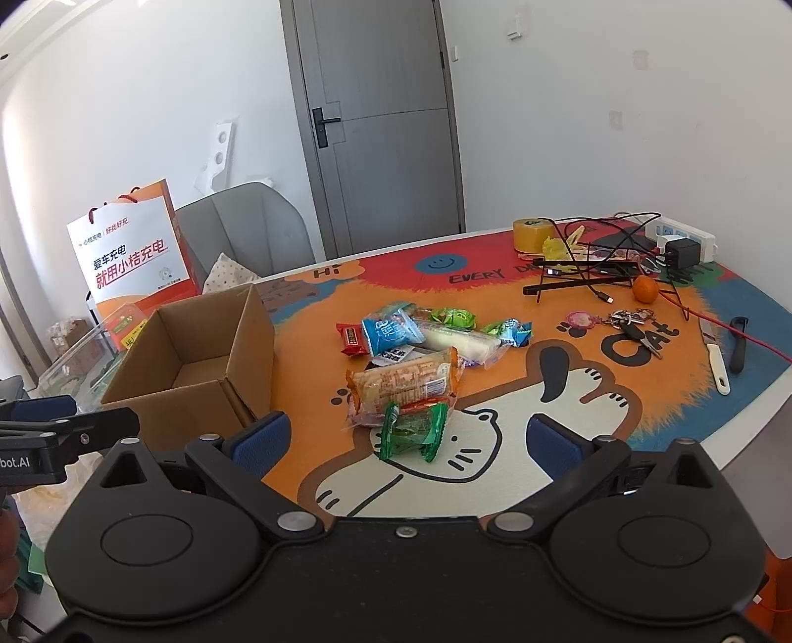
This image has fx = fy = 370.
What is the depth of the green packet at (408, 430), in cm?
32.8
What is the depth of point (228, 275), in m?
1.010
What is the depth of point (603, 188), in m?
0.915
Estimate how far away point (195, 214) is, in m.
0.982
